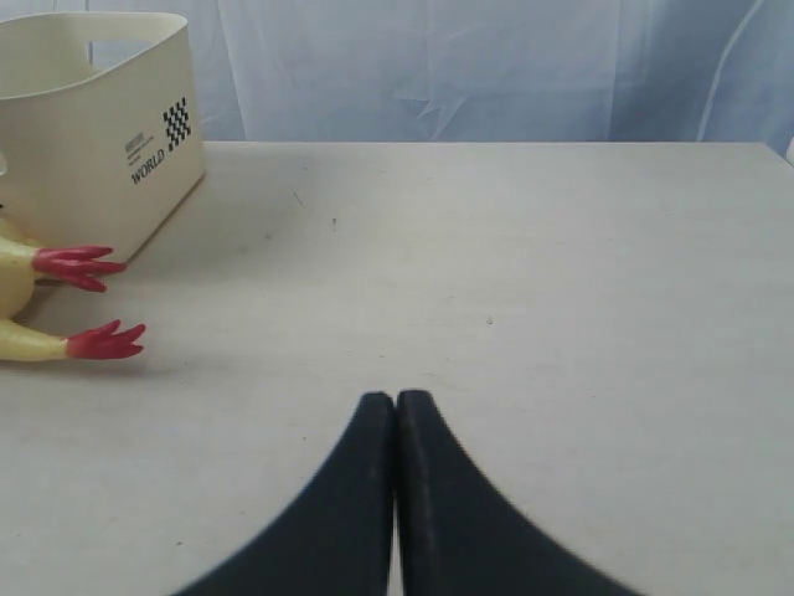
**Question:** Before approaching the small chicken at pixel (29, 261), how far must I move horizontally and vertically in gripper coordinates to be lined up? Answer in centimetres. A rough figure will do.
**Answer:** left 20 cm; down 4 cm

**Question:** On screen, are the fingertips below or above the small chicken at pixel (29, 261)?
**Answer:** below

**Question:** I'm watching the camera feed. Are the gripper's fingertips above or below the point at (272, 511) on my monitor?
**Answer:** above

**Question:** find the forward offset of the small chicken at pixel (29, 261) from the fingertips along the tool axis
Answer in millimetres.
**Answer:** 228 mm

